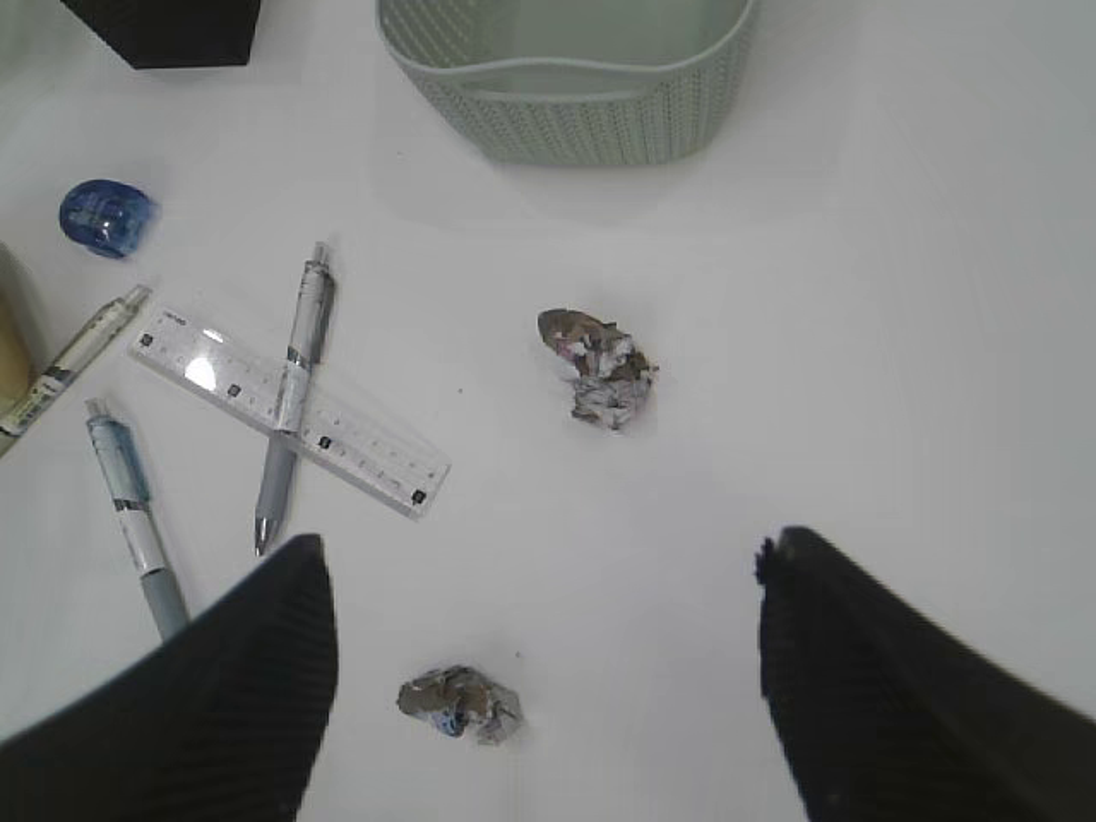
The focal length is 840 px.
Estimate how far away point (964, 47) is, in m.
0.376
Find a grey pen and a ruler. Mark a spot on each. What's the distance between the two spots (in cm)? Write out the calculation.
Grey pen: at (317, 286), depth ≈ 40.3 cm
Ruler: at (363, 449), depth ≈ 38.0 cm
Difference in the image plane ≈ 8.1 cm
Depth difference = 40.3 - 38.0 = 2.3 cm
Total distance = √(difference in the image plane² + depth difference²) = √(8.1² + 2.3²) = 8.4 cm
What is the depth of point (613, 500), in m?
0.356
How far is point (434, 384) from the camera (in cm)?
38.7
